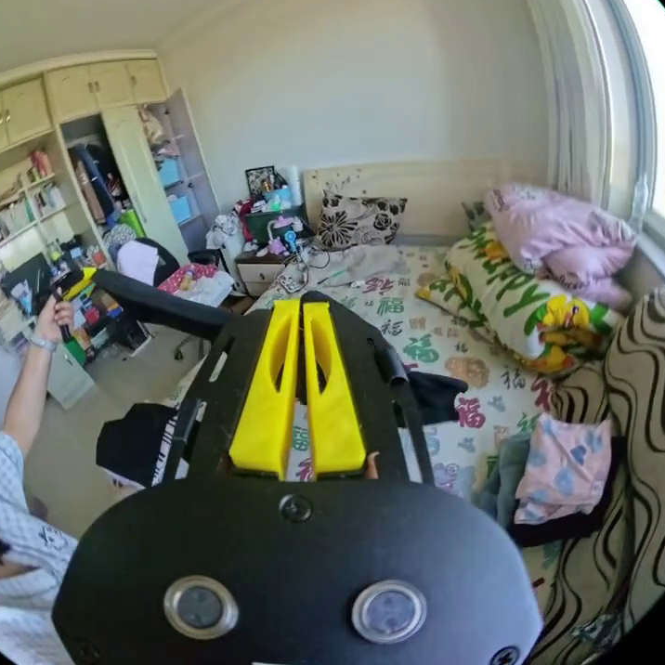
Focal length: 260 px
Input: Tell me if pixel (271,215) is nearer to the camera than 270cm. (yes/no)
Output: yes
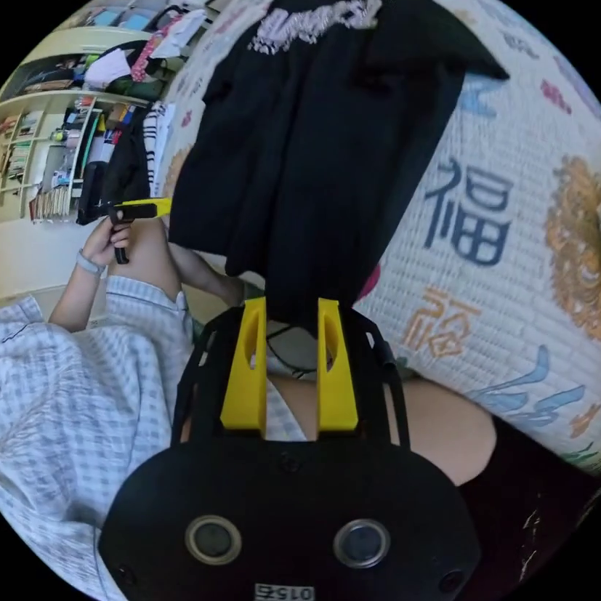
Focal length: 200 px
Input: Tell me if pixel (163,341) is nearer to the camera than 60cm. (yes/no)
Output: yes
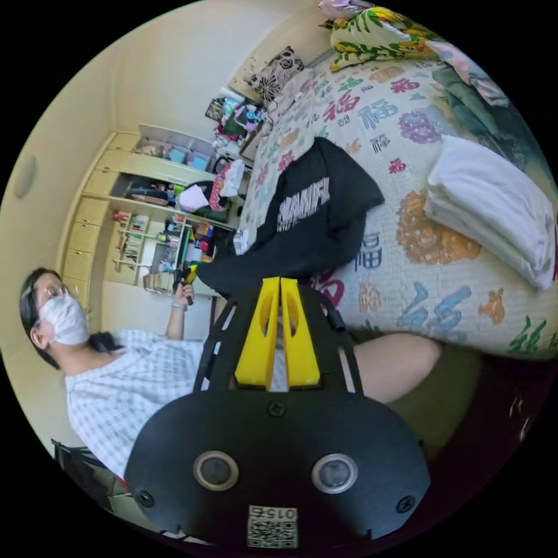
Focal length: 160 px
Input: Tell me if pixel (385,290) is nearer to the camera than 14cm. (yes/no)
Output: no
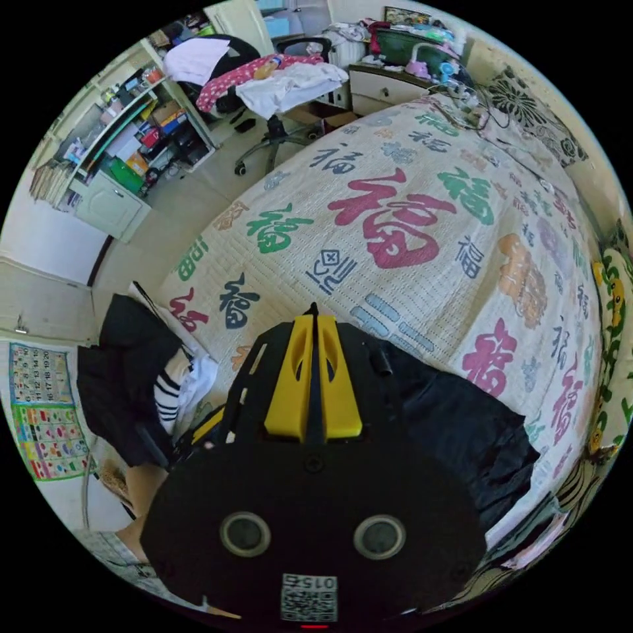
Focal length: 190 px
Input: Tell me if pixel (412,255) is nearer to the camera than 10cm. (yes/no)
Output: no
